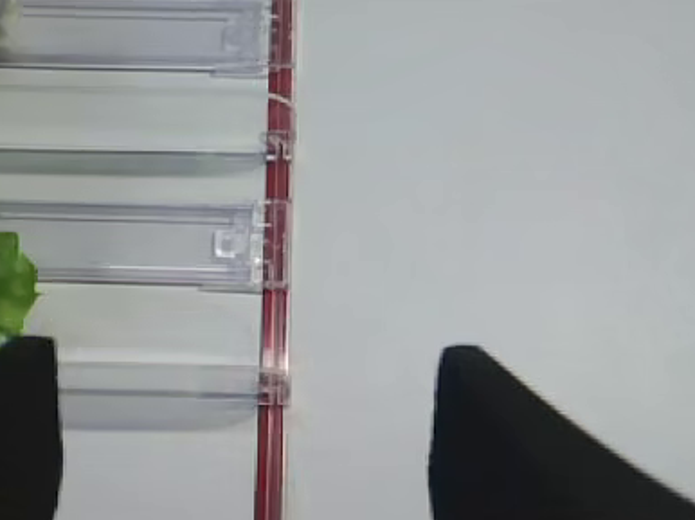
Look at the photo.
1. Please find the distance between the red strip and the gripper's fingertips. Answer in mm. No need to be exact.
239 millimeters
